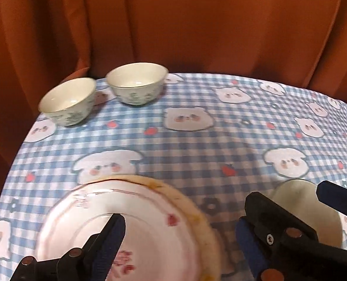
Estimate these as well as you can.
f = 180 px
- Depth estimate for the pink flowered plate near 145,239, please. (Unit: metres) Digits only.
= 0.172
- By how much does the camera's distance to the orange curtain near 192,13 exceed its distance to the blue checked tablecloth near 207,145? (Unit: metres) Digits only.
= 0.058
- Distance from camera: which is greater, point 308,69 or the larger yellowish plate near 205,227?
= point 308,69
